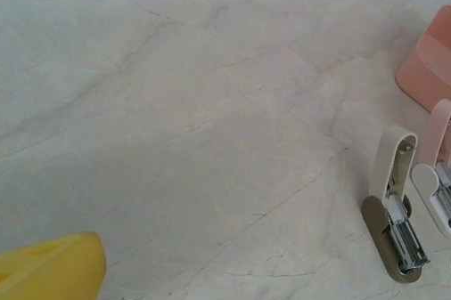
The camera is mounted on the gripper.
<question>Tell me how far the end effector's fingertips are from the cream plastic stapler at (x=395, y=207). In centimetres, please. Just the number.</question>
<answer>19.0</answer>
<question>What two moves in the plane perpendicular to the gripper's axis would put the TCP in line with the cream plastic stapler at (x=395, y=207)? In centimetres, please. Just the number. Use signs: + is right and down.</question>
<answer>[8.8, 10.0]</answer>
